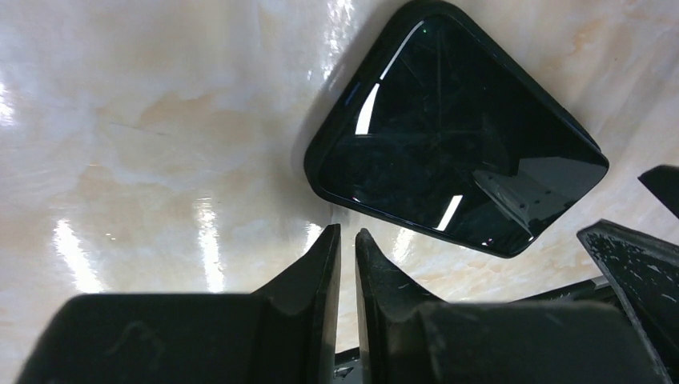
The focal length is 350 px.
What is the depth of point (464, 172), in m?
0.14
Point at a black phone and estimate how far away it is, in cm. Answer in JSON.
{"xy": [448, 151], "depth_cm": 13.4}
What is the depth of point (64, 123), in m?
0.09
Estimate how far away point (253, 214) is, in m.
0.14
